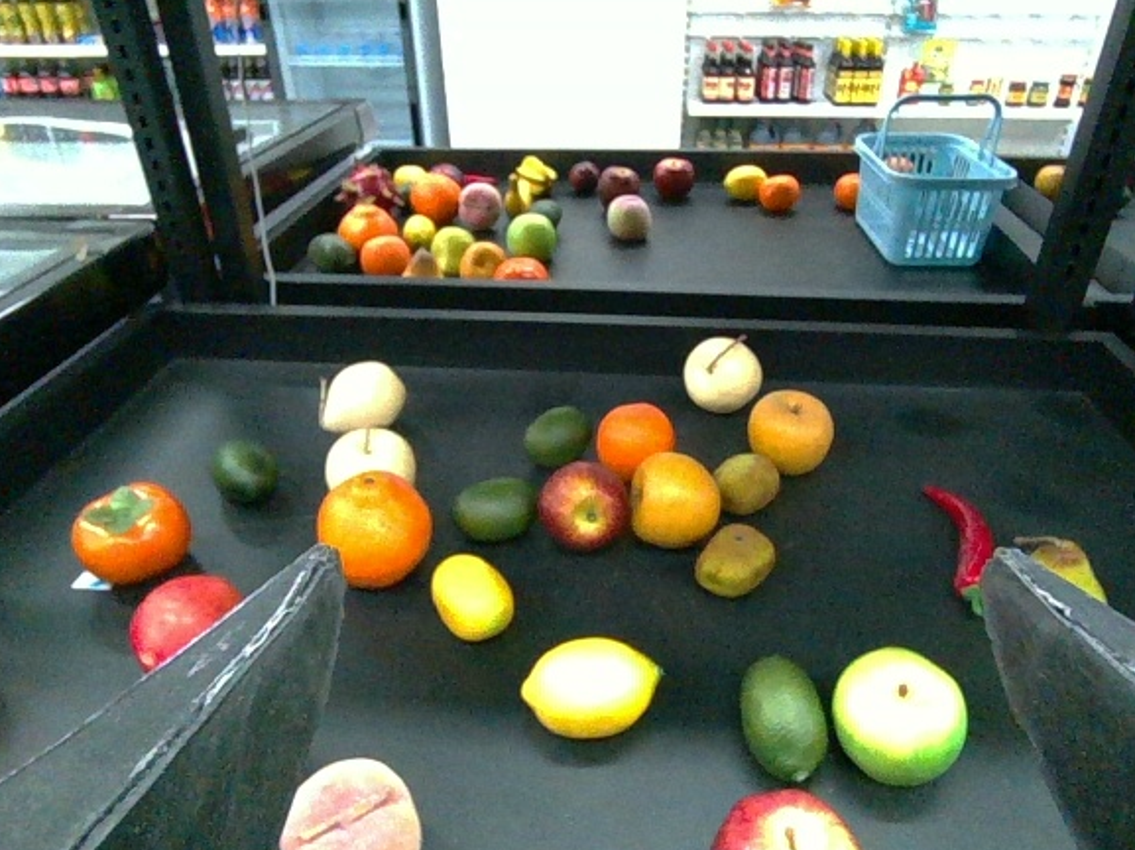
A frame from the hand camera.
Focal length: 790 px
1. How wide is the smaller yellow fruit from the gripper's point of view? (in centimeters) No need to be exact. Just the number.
8
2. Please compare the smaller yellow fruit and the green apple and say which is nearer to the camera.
green apple
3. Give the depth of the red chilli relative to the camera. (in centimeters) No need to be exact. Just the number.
73
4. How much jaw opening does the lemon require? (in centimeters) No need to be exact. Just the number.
8
